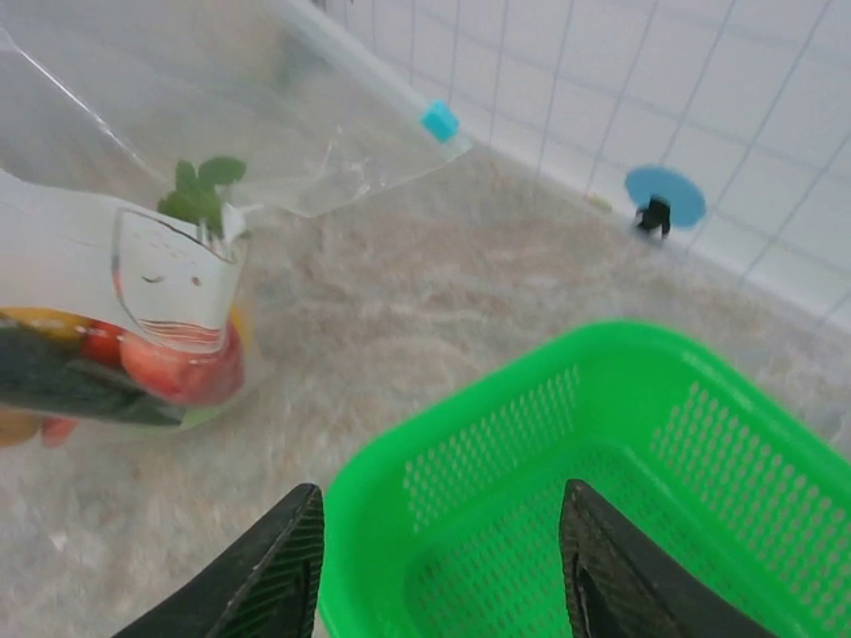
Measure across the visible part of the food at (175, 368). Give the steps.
Physical span ~ 6.0 cm
Edge pixels: (128, 373), (243, 361)
Span in pixels = sqrt((243 - 128)**2 + (373 - 361)**2) = 116 px
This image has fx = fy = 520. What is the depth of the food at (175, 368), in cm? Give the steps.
Depth = focal length * physical span / span in pixels = 520 * 6.0 / 116 = 26.9 cm
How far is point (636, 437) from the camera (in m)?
0.37
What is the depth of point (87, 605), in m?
0.31
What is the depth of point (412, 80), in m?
0.71
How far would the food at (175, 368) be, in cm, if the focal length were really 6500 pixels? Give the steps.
Depth = focal length * physical span / span in pixels = 6500 * 6.0 / 116 = 336.2 cm
